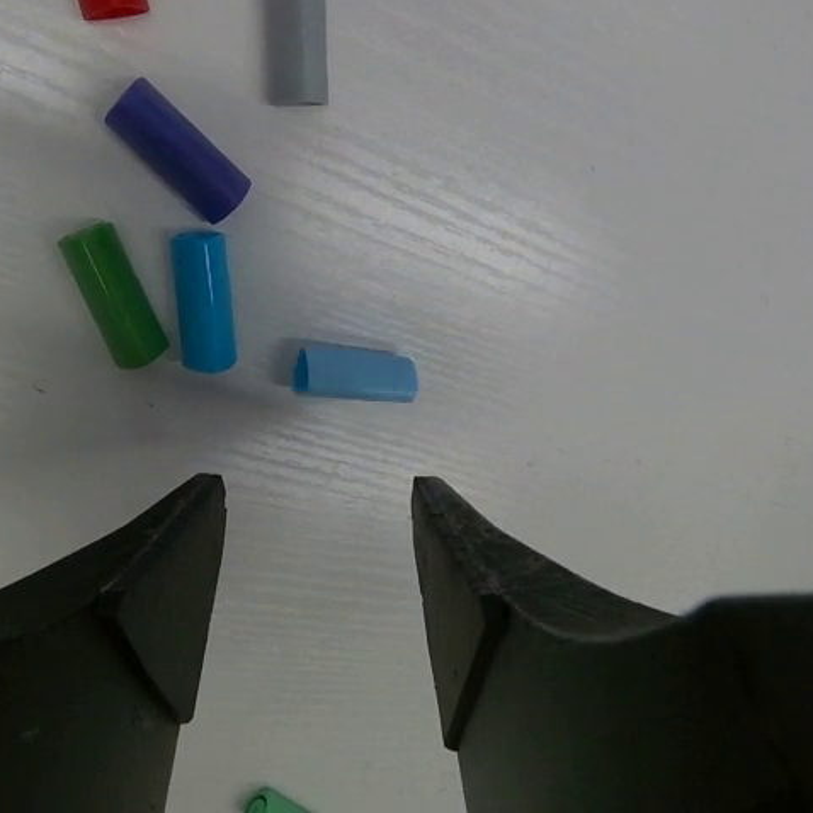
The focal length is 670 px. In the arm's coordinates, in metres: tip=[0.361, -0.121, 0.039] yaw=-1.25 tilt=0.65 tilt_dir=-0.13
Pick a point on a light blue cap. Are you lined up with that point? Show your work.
Light blue cap: pixel (341, 371)
Spot straight below the gripper: (289, 448)
Gap right in the image ≈ 0.011 m
Gap up in the image ≈ 0.022 m
Image right, in the arm's axes = (cos(yaw), sin(yaw)) = (cos(-1.25), sin(-1.25)) = (0.315, -0.949)
Image up, in the arm's axes = (-sin(yaw), cos(yaw)) = (0.949, 0.315)
Move = gap right × image right + gap up × image up = 0.011 × (0.315, -0.949) + 0.022 × (0.949, 0.315) = (0.024, -0.004) m
Goal = tip + move = (0.361, -0.121) + (0.024, -0.004) = (0.385, -0.125) m
Length of the move = √(0.024² + (-0.004)²) = 0.024 m
Lined up (within 0.02 m)? 0.024 ≥ 0.02, so no
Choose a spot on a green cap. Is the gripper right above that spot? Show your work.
Green cap: pixel (94, 252)
Spot straight below the gripper: (289, 448)
Gap right in the image ≈ -0.042 m
Gap up in the image ≈ 0.052 m
Image right, in the arm's axes = (cos(yaw), sin(yaw)) = (cos(-1.25), sin(-1.25)) = (0.315, -0.949)
Image up, in the arm's axes = (-sin(yaw), cos(yaw)) = (0.949, 0.315)
Move = gap right × image right + gap up × image up = -0.042 × (0.315, -0.949) + 0.052 × (0.949, 0.315) = (0.036, 0.056) m
Goal = tip + move = (0.361, -0.121) + (0.036, 0.056) = (0.397, -0.065) m
Length of the move = √(0.036² + 0.056²) = 0.067 m
Lined up (within 0.02 m)? 0.067 ≥ 0.02, so no
